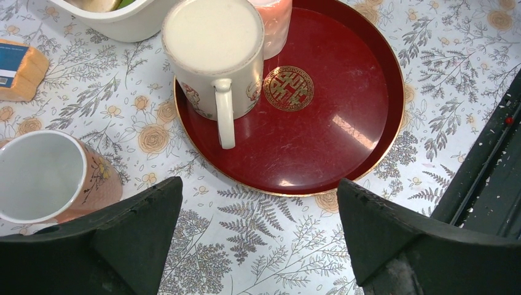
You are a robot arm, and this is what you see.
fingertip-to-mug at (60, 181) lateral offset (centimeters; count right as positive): -22
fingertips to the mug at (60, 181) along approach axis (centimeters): 8
